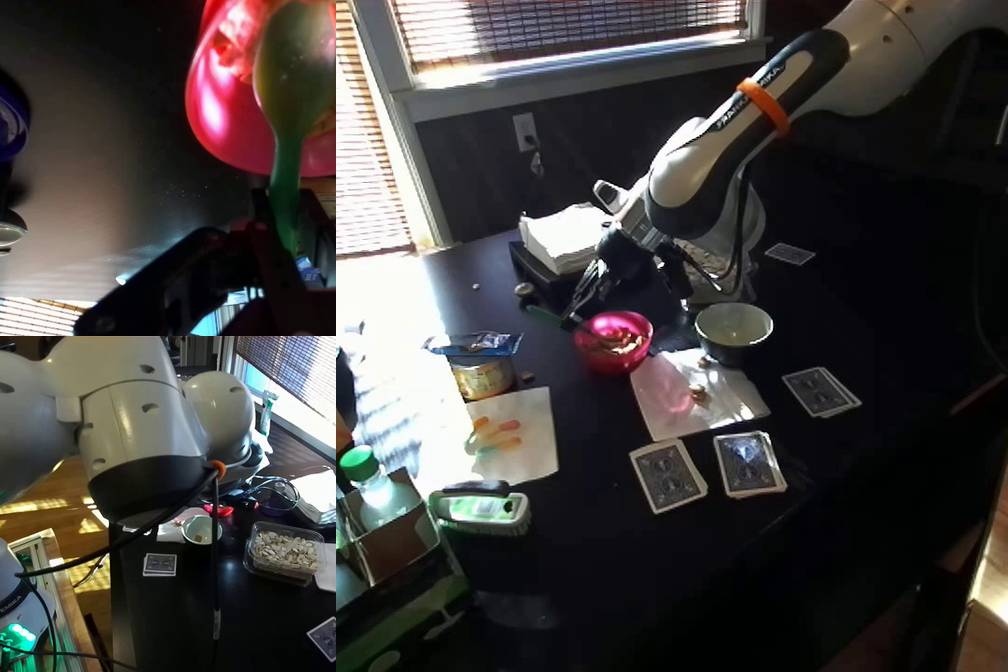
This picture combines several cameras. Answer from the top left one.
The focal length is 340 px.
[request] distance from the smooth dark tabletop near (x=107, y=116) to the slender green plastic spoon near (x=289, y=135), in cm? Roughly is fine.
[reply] Roughly 10 centimeters in a straight line.
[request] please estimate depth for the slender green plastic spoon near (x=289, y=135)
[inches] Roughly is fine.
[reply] 5 inches, roughly.
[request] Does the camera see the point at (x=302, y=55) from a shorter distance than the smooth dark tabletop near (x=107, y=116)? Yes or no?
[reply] Yes
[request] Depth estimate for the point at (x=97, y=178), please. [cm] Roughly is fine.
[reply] The point at (x=97, y=178) sits about 25 centimeters away.
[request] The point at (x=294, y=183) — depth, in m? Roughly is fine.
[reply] 0.14 meters from the camera.
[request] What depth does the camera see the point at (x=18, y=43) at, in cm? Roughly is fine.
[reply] 15 centimeters or so.
